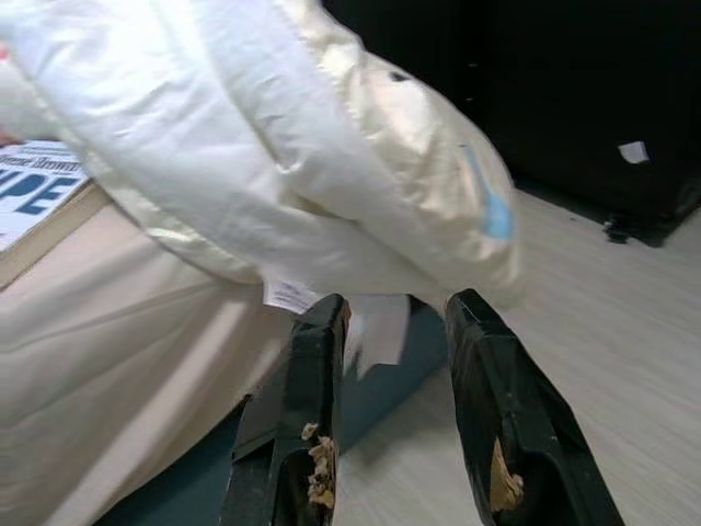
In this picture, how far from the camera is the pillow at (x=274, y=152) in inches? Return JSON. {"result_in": 10.5}
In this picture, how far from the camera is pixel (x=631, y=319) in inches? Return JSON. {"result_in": 30.5}
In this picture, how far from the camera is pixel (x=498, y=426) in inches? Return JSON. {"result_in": 2.7}
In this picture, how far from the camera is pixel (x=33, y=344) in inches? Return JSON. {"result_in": 10.3}
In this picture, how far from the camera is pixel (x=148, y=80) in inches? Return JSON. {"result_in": 10.6}
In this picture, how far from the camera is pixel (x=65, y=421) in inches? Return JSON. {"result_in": 11.2}
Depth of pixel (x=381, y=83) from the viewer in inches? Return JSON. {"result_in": 10.3}
